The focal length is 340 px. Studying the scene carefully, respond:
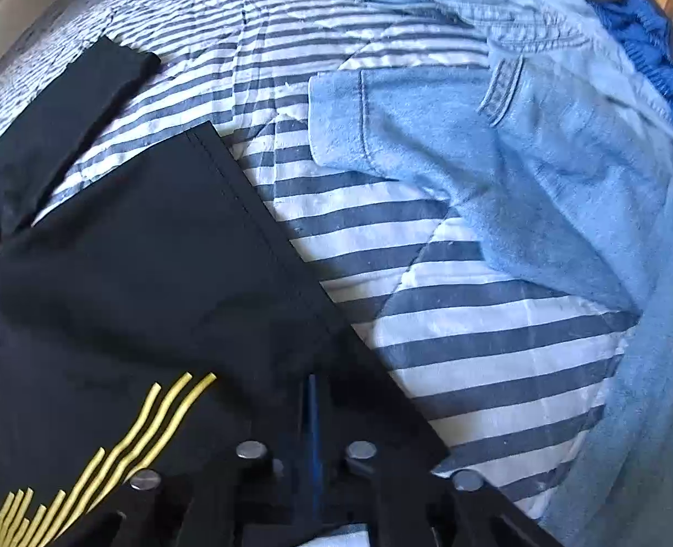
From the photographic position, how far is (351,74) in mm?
166

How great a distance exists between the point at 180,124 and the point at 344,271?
5.53 inches

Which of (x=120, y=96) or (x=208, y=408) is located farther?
(x=120, y=96)

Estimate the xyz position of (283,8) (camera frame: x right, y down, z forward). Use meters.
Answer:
(-0.038, -0.227, 0.223)

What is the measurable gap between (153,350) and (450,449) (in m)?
0.130

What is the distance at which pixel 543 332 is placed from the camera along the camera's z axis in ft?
0.405

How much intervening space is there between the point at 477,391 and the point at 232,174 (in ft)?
0.482

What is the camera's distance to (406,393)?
0.121 meters

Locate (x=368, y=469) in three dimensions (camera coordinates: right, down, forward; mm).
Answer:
(8, 45, 70)

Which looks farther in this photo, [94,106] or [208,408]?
[94,106]

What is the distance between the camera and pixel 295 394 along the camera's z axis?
121 millimetres

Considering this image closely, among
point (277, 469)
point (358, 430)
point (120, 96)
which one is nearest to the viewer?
point (277, 469)

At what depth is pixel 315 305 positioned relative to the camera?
133mm

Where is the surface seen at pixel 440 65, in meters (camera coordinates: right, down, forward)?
(0.069, -0.134, 0.183)

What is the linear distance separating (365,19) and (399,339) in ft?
0.765

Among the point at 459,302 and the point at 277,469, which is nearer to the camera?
the point at 277,469

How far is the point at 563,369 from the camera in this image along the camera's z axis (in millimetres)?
117

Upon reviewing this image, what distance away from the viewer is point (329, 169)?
0.522ft

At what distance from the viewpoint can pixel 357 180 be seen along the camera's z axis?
6.11 inches

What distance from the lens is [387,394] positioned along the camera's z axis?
12.0cm

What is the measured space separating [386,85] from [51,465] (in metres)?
0.275

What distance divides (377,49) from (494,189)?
0.133 meters

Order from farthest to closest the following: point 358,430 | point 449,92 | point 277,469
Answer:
point 449,92 → point 358,430 → point 277,469
